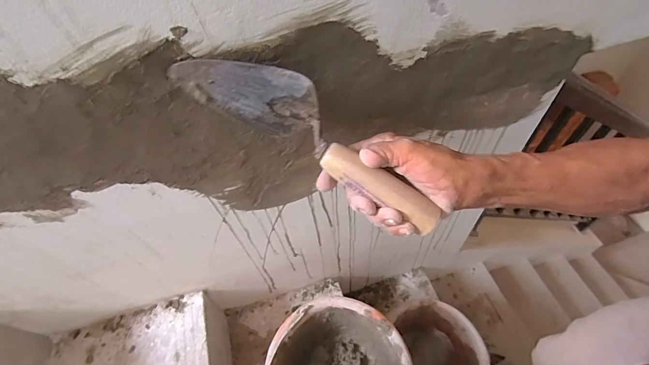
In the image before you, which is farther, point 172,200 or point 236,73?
point 172,200

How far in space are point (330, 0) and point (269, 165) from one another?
22.3 centimetres

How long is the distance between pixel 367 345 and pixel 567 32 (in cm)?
64.1

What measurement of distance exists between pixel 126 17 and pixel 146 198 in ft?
0.772

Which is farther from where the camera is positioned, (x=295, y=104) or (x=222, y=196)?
(x=222, y=196)

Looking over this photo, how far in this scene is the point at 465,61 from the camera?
0.410 m

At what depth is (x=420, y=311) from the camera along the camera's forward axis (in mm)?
793

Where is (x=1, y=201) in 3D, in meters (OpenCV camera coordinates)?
(-0.353, 0.020, 0.364)

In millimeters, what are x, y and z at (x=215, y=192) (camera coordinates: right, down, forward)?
(-150, 14, 461)

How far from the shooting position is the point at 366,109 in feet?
1.405

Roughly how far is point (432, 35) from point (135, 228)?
45.9 centimetres

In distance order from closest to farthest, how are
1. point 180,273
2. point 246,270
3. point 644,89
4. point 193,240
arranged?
1. point 193,240
2. point 180,273
3. point 246,270
4. point 644,89

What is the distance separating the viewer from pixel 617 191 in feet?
1.084

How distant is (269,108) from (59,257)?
0.392 metres

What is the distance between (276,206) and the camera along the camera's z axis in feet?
1.731

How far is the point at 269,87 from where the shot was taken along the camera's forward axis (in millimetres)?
302

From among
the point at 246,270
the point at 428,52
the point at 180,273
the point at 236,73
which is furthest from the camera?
the point at 246,270

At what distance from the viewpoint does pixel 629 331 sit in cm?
44.0

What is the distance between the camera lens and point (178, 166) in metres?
0.405

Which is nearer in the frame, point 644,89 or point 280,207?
point 280,207

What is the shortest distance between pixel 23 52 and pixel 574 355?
0.769 meters

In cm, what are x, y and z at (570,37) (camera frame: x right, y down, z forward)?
(31.6, -18.7, 42.9)

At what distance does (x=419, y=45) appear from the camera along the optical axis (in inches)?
14.55
